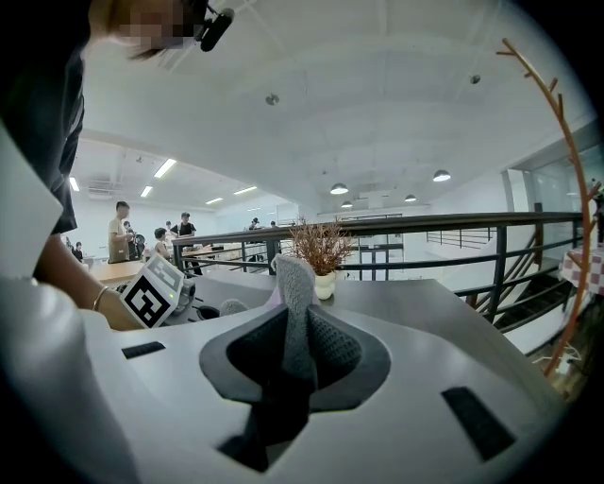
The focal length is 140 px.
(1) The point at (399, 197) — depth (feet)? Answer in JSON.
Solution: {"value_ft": 19.2}
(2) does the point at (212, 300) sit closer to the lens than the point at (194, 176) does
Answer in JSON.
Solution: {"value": true}
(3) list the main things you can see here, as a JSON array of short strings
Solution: ["gripper", "person in dark clothing", "black and white marker", "dried plant in a pale pot", "table", "dark railing", "orange-brown branched stand", "ceiling lights", "people in the background"]
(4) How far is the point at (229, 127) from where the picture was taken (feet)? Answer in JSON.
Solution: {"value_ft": 7.0}
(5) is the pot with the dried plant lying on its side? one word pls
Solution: No
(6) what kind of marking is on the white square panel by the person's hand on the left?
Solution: black-and-white square fiducial-style marker
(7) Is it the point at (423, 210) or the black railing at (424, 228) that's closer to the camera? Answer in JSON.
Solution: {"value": "black railing at (424, 228)"}
